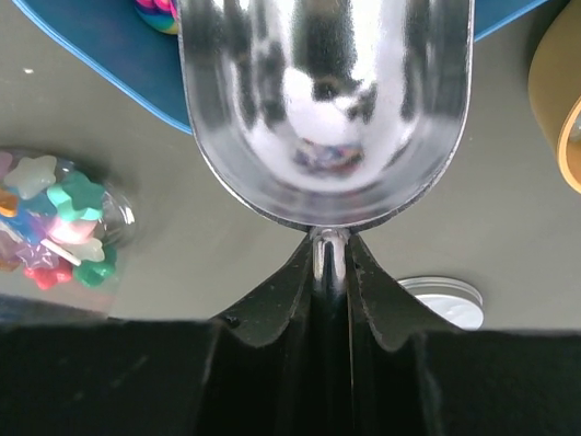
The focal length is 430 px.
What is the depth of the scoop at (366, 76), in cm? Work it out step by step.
Physical span ≈ 6.5 cm
Endpoints: (183, 76), (468, 76)
Apparent span = 468 - 183 = 285 px
Distance from the camera = focal length × physical span / apparent span = 430 × 6.5 / 285 = 9.8 cm
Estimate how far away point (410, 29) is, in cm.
9.8
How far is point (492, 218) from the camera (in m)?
0.228
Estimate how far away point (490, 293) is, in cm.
28.6
